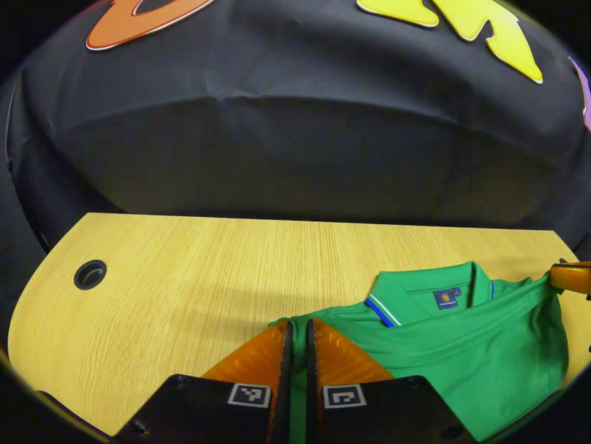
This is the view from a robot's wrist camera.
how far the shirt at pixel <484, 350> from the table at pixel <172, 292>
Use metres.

About 0.311 metres.

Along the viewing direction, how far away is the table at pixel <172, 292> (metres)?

About 0.195 metres.

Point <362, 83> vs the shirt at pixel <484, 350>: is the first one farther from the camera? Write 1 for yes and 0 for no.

1

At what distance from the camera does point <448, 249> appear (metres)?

About 0.268 metres.

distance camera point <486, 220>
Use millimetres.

About 317 millimetres.

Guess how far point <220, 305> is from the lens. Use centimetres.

About 18.9 centimetres.

